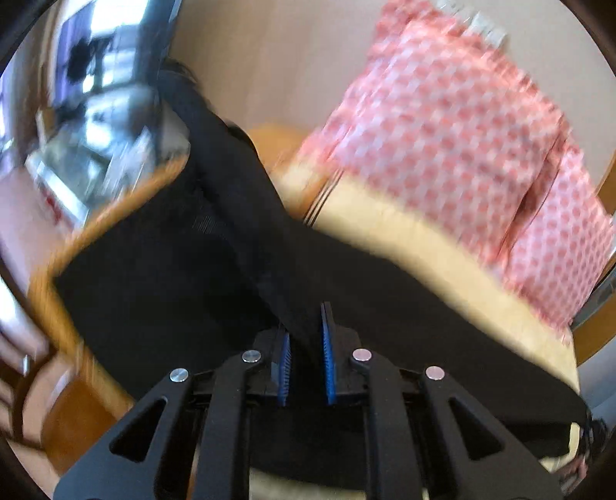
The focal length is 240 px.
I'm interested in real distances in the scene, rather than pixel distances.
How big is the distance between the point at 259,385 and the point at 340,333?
0.128 ft

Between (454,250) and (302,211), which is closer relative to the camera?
(302,211)

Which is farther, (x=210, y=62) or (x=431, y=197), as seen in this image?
(x=210, y=62)

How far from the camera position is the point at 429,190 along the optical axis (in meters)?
0.39

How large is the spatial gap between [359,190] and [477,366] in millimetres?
342

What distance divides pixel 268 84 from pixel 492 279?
0.70 m

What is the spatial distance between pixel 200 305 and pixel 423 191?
407 mm

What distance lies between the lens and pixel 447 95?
0.31 m

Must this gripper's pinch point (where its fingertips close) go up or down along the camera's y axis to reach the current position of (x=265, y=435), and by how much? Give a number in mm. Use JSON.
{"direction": "down", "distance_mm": 90}

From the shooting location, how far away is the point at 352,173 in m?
0.44

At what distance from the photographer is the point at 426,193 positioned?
0.40m

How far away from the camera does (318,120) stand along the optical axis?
521 mm

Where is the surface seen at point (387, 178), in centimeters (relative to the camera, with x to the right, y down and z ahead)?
(15.0, -13.6, 41.5)

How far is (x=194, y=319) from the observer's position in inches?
6.42

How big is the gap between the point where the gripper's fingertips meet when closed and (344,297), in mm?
85

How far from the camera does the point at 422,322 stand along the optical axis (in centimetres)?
20.7

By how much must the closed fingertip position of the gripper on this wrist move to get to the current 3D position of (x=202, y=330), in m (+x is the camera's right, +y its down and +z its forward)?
(-0.078, 0.025, 0.029)

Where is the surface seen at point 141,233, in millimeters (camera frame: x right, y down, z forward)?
(-170, -18, 200)

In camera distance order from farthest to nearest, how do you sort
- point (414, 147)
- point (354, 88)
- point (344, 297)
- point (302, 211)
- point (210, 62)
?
1. point (210, 62)
2. point (354, 88)
3. point (414, 147)
4. point (302, 211)
5. point (344, 297)

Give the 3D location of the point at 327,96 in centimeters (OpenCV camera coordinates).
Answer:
(4.9, -36.6, 47.6)

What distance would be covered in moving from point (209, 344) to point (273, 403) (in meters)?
0.12

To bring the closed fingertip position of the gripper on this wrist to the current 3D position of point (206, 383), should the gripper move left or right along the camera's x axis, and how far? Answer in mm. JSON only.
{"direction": "left", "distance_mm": 33}

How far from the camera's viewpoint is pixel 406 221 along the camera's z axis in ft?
1.30

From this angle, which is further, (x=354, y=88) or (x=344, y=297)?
(x=354, y=88)

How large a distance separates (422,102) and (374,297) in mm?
368

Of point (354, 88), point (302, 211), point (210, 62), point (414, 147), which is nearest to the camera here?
point (302, 211)

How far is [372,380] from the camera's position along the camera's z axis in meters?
0.06
